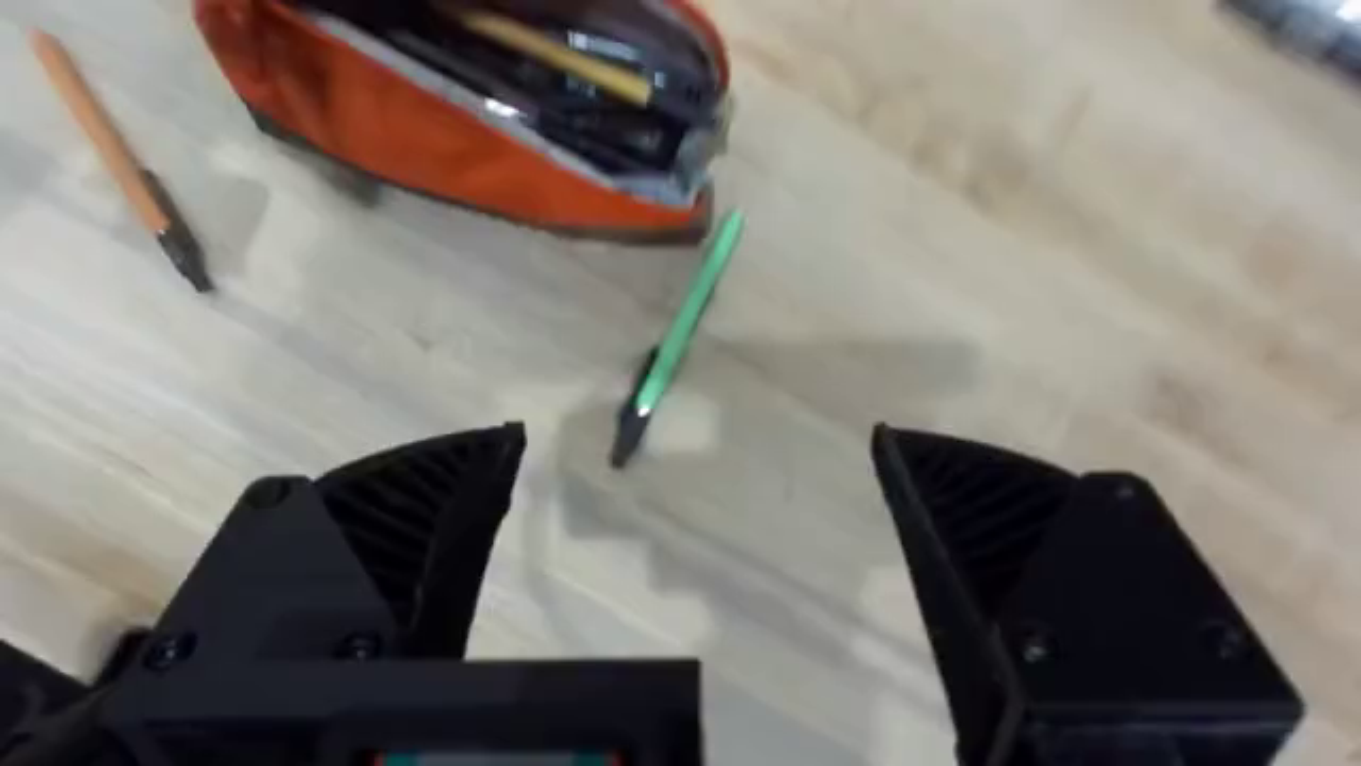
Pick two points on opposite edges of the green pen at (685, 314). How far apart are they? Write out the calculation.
Real size ≈ 14.4 cm
Edges: (612, 463), (737, 211)
Apparent size = √((737 − 612)² + (463 − 211)²) = 281 px
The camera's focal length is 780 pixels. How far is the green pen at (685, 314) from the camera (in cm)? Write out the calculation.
Depth = focal length × real size ÷ apparent size = 780 × 14.4 ÷ 281 = 40.0 cm
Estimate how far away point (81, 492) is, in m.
0.391
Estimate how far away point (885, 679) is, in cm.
41.3
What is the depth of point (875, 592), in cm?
41.1
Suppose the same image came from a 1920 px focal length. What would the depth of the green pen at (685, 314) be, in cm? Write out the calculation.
Depth = focal length × real size ÷ apparent size = 1920 × 14.4 ÷ 281 = 98.4 cm
